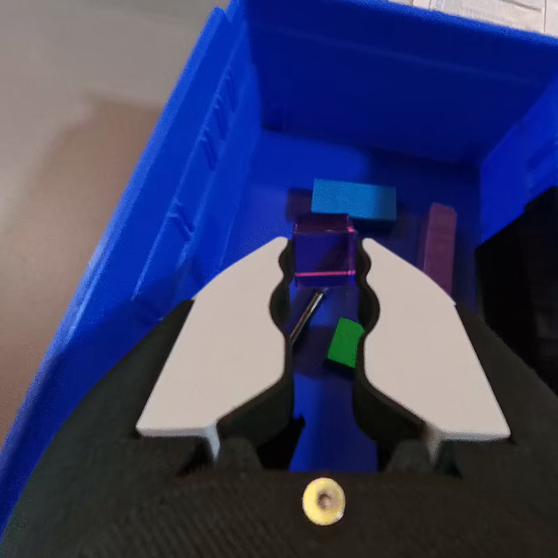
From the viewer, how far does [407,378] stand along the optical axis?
2.83 inches

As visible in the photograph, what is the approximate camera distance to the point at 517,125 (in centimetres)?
21.8

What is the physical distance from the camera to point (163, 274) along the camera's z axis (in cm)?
17.0

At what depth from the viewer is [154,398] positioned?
7.4cm

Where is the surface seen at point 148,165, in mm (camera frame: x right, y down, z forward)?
(-49, -46, 145)

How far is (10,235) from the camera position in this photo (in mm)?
251

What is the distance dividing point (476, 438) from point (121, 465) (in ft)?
0.204

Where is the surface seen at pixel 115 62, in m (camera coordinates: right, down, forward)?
(-0.133, -0.185, 0.306)

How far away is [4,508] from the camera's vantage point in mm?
112

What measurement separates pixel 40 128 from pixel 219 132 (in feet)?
0.538

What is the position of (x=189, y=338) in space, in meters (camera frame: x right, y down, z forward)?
(-0.020, 0.013, 0.088)

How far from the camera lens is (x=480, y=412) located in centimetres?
6.4

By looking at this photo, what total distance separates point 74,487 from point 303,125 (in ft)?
0.879

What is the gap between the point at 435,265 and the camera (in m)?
0.216

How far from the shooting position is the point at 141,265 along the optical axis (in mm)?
152

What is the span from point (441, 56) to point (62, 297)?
27.8 cm
